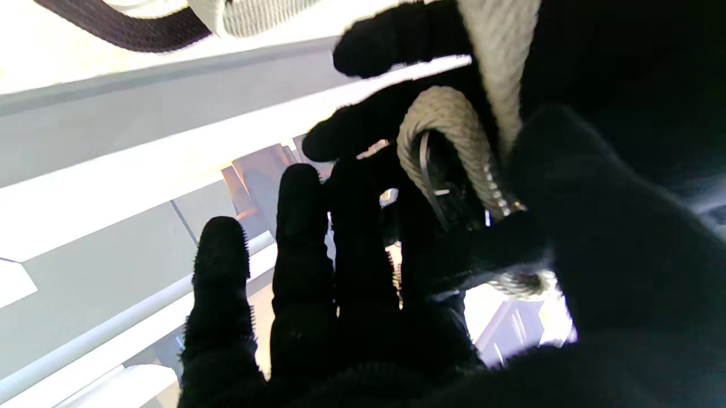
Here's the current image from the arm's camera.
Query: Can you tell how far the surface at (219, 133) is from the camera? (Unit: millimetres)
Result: 400 millimetres.
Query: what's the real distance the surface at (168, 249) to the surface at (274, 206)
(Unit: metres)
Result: 0.134 metres.
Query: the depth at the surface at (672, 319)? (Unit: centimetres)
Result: 4.6 centimetres.
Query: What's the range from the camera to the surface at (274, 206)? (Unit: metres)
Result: 0.427 metres.
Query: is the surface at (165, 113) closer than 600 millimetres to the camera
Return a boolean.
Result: True
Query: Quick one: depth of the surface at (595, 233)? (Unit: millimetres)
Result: 58 millimetres.
